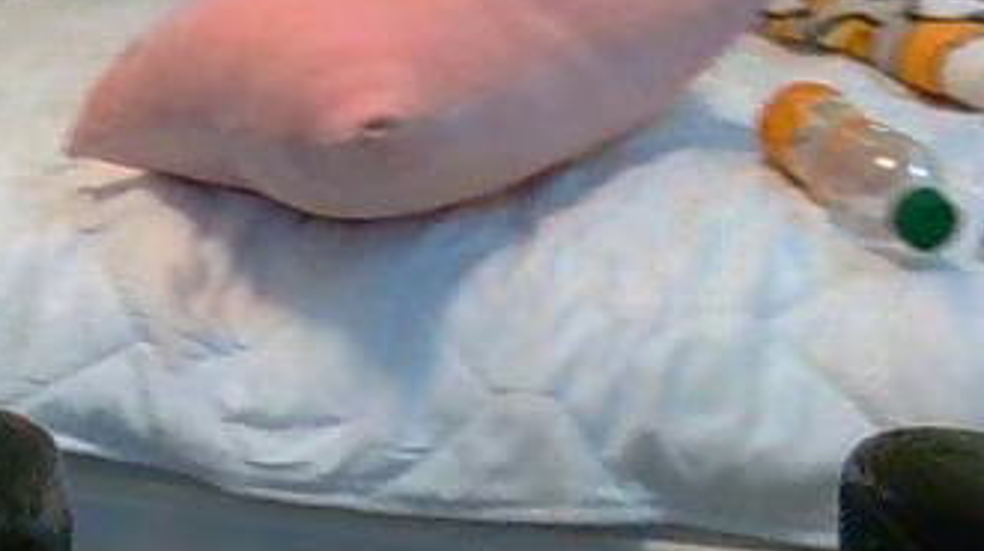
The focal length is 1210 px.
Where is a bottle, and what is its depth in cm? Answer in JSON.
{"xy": [863, 171], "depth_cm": 63.3}
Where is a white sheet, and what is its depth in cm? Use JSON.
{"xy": [645, 338], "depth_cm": 56.8}
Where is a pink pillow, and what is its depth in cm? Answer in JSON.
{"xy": [386, 75], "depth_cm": 54.5}
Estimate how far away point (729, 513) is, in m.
0.54
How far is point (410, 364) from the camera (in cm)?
57.6
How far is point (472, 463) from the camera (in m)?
0.55
